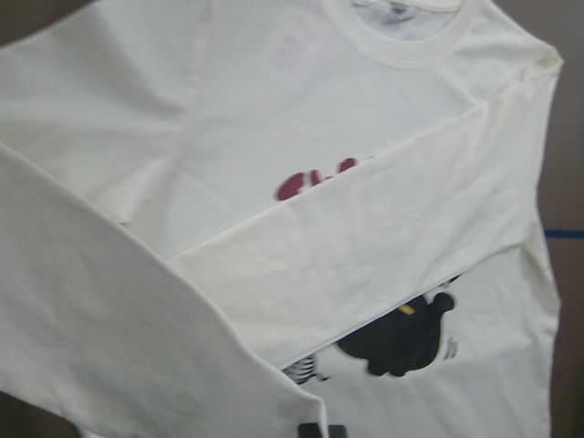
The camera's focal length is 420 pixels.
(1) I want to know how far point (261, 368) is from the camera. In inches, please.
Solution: 7.7
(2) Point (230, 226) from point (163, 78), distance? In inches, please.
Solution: 4.8
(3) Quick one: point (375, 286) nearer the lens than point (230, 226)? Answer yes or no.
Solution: No
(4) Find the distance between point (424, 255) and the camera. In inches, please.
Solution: 16.1
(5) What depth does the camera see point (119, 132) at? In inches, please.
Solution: 11.9
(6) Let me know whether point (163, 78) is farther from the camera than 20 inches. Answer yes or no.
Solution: No
